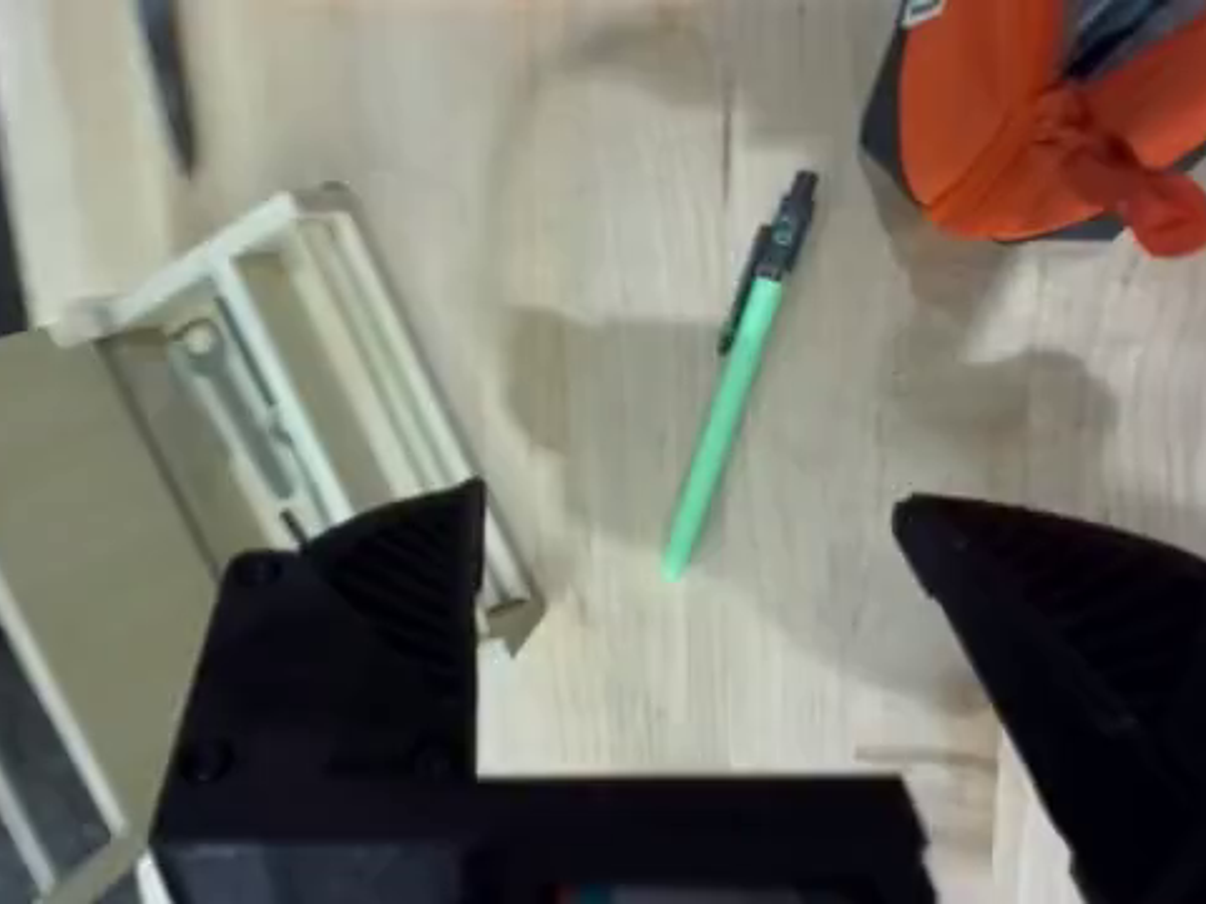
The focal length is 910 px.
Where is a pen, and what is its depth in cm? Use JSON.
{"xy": [737, 377], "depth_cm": 30.9}
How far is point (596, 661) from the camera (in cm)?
36.2
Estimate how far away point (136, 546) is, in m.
0.345
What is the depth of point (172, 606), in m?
0.347
